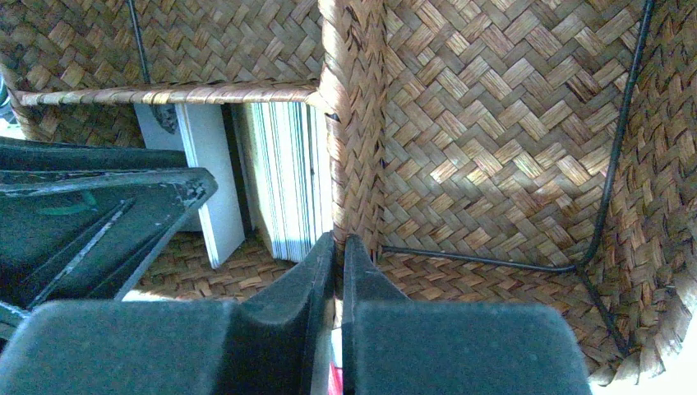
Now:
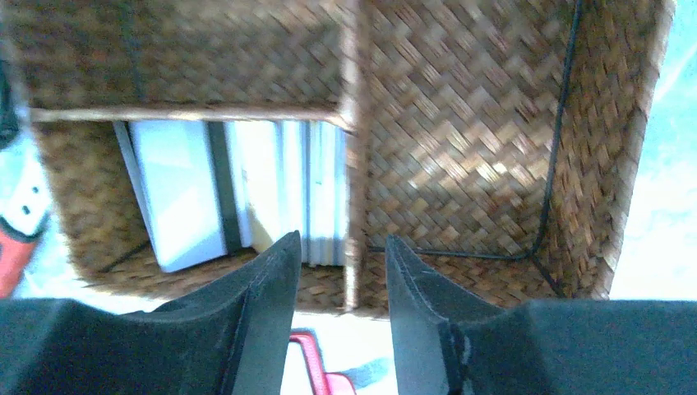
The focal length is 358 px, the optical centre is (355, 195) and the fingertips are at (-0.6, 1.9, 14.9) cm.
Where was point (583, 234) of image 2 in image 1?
[650, 254]
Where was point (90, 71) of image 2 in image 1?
[88, 52]
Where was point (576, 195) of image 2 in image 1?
[644, 200]
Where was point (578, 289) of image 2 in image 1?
[638, 326]
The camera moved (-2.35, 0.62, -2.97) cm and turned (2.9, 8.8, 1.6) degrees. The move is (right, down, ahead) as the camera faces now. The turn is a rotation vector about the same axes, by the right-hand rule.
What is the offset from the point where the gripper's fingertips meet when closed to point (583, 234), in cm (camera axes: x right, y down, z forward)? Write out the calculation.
Match in image 1: (650, 254)
Lens distortion: small
Without the rotation = (650, 254) rotated by (-2.9, -8.8, -1.6) degrees = (571, 259)
Shift in y = 259 − 234 = 25 px
Pixels from centre = 259 − 195 = 64 px
Depth = (focal length × move down − pixels from centre × move ahead) / shift = (358 × 0.62 − 64 × (-2.97)) / 25 = (221.96 − (-190.08)) / 25 = 412.04 / 25 = 16.5 cm
Right of the camera ≈ 10.7 cm
Down from the camera ≈ 1.8 cm
Offset = (right, down, depth) − fingertips = (10.7, 1.8, 16.5) − (-0.6, 1.9, 14.9) = (11.3, -0.1, 1.6) cm
Between the fingers? no
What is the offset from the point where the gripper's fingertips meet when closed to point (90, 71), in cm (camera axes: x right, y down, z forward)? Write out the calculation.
Match in image 1: (88, 52)
Lens distortion: small
Without the rotation = (88, 52) rotated by (-2.9, -8.8, -1.6) degrees = (-7, 63)
Shift in x = -7 − 90 = -97 px
Pixels from centre = -7 − 355 = -362 px
Depth = (focal length × move right − pixels from centre × move ahead) / shift = (358 × (-2.35) − (-362) × (-2.97)) / (-97) = (-841.3 − 1075.14) / (-97) = -1916.44 / (-97) = 19.8 cm
Right of the camera ≈ -14.9 cm
Down from the camera ≈ -7.0 cm
Offset = (right, down, depth) − fingertips = (-14.9, -7.0, 19.8) − (-0.6, 1.9, 14.9) = (-14.3, -8.9, 4.9) cm
Between the fingers? no
